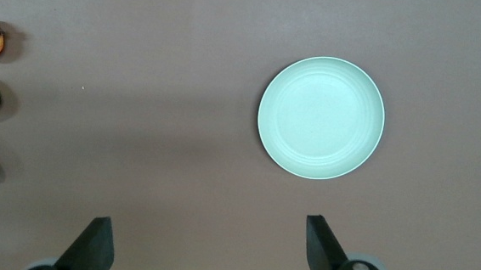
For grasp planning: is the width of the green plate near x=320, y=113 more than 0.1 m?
yep
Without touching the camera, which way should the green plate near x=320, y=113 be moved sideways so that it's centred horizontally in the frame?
left
